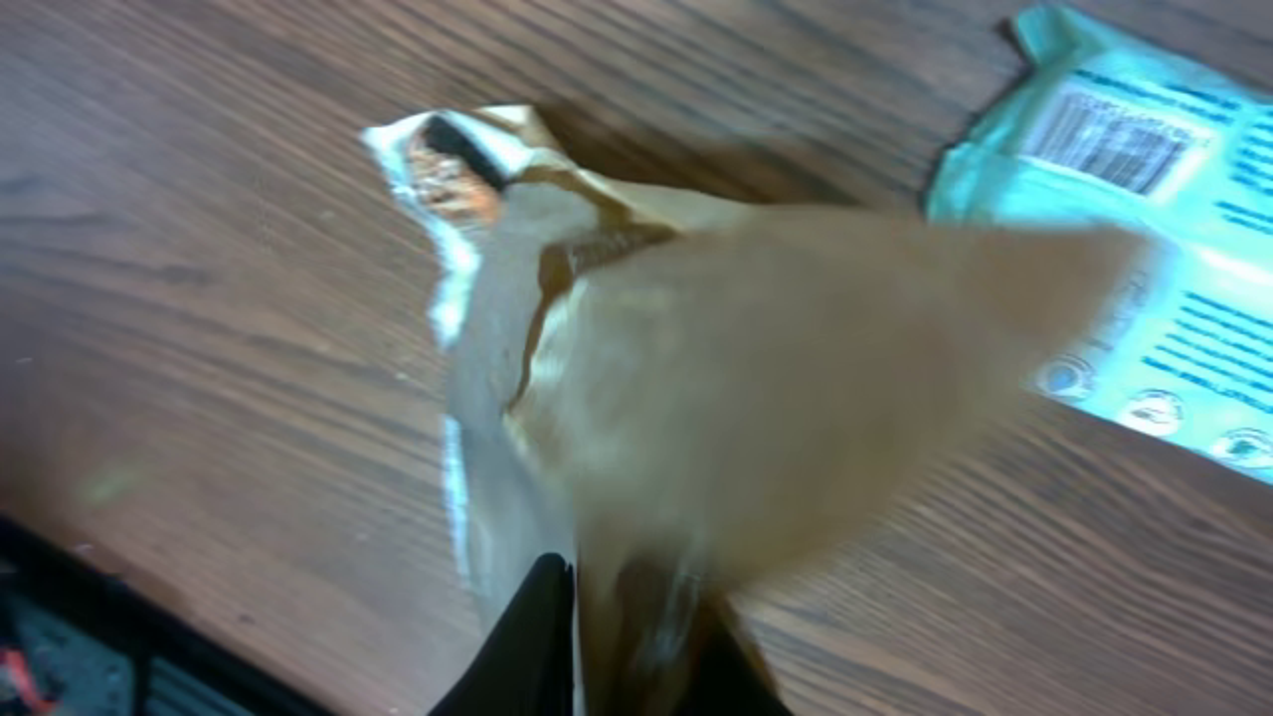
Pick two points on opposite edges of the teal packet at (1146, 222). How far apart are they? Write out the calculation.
Physical size ~ 7.1 cm
Opposite edges: (1074, 404), (1208, 68)
Size in the image = sqrt((1208 - 1074)**2 + (404 - 68)**2) = 362 px
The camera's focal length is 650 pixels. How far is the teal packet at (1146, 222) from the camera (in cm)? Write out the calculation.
Depth = focal length * physical size / size in the image = 650 * 7.1 / 362 = 12.7 cm
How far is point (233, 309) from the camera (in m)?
0.241
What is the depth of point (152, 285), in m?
0.248
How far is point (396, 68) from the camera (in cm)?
18.8
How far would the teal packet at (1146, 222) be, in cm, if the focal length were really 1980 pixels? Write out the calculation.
Depth = focal length * physical size / size in the image = 1980 * 7.1 / 362 = 38.8 cm
